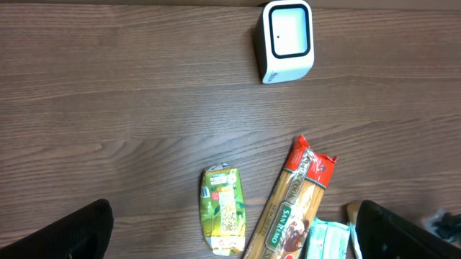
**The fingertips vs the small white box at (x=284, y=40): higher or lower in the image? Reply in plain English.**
In the image, the fingertips appear lower than the small white box at (x=284, y=40).

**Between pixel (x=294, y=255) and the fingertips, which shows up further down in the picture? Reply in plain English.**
Pixel (x=294, y=255) is further down in the picture.

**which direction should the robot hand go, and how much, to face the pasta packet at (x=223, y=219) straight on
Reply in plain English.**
1.3 cm left and 21.8 cm down, then it's aligned.

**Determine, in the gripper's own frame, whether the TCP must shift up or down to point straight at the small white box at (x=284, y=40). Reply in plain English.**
In the tool frame, the vertical direction toward the small white box at (x=284, y=40) is up.

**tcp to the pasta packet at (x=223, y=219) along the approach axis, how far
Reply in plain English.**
Approx. 19.9 cm.

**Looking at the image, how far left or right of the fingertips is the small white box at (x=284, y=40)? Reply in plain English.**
8.8 cm right, roughly.

